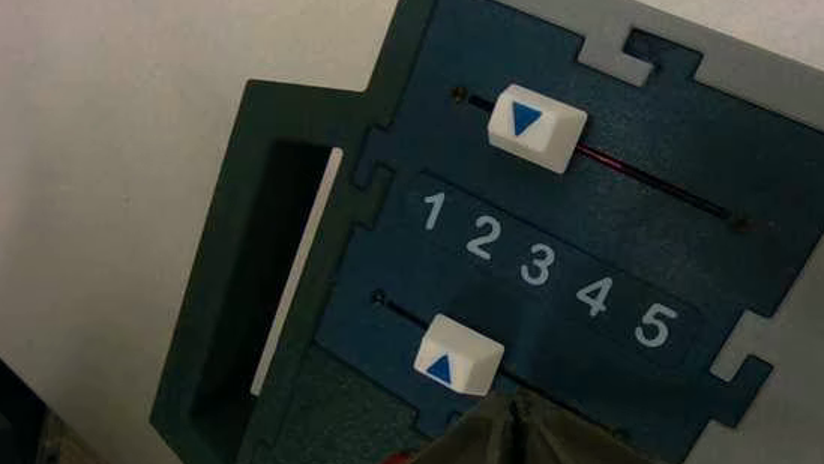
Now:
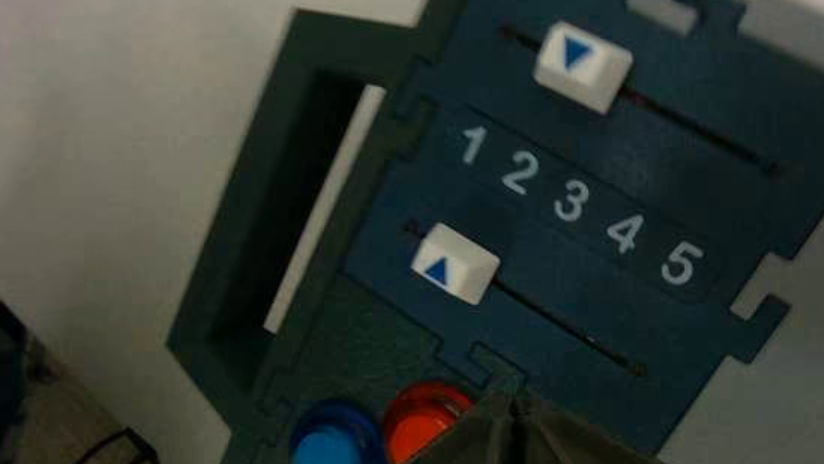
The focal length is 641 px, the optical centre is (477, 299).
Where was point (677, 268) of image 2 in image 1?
[652, 330]
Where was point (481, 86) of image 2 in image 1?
[437, 150]
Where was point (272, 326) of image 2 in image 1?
[256, 391]
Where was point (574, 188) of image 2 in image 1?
[539, 251]
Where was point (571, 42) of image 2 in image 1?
[519, 107]
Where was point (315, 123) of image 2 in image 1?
[280, 191]
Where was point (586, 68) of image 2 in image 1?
[537, 130]
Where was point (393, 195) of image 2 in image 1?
[359, 265]
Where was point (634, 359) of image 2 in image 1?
[614, 425]
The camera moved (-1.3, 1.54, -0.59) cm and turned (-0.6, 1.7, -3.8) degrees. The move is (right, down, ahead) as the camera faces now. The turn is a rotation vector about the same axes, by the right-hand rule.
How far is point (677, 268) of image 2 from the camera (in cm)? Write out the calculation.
Match in image 1: (652, 330)
Lens distortion: small
With the camera's turn undone = (652, 330) rotated by (0.6, -1.7, 3.8) degrees = (629, 334)
Shift in y = 334 − 268 = 66 px
Pixels from centre = 334 − 299 = 35 px
Depth = (focal length × move down − pixels from centre × move ahead) / shift = (641 × 1.54 − 35 × (-0.59)) / 66 = (987.14 − (-20.65)) / 66 = 1007.79 / 66 = 15.3 cm
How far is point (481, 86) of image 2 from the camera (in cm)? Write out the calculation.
Match in image 1: (437, 150)
Lens distortion: small
With the camera's turn undone = (437, 150) rotated by (0.6, -1.7, 3.8) degrees = (428, 140)
Shift in y = 140 − 86 = 54 px
Pixels from centre = 140 − 299 = -159 px
Depth = (focal length × move down − pixels from centre × move ahead) / shift = (641 × 1.54 − (-159) × (-0.59)) / 54 = (987.14 − 93.81) / 54 = 893.33 / 54 = 16.5 cm
